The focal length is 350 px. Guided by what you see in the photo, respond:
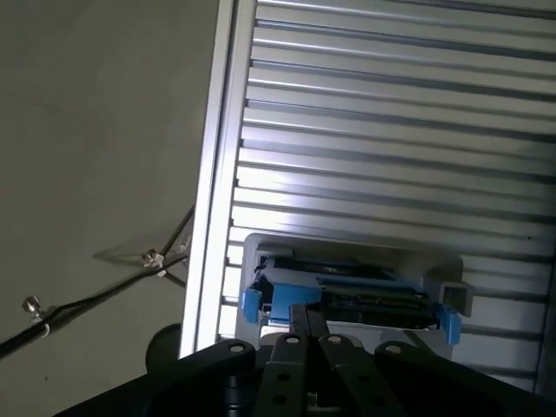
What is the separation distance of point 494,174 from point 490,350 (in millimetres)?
176

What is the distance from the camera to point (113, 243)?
116.7cm

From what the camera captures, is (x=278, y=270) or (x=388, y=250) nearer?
(x=278, y=270)

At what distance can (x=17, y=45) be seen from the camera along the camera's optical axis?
119.5cm

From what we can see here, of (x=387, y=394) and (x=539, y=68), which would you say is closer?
(x=387, y=394)

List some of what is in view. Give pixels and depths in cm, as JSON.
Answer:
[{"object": "disk", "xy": [364, 299], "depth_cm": 19.4}]

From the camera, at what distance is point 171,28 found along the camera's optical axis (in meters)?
1.170

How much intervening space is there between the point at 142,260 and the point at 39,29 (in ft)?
2.912

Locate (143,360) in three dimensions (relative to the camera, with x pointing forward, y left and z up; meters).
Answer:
(1.165, 0.457, -0.504)

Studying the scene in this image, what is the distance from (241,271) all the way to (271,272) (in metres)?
0.119

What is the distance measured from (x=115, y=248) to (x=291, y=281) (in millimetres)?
1122

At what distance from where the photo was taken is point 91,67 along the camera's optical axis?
118.0 cm

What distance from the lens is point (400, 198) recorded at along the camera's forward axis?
13.37 inches

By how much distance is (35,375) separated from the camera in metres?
1.178

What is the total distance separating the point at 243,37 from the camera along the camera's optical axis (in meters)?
0.341

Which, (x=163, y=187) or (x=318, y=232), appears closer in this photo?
(x=318, y=232)

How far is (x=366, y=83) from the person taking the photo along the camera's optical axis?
0.339m

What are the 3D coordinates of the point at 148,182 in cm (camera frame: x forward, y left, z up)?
(116.7, 44.0, 10.6)
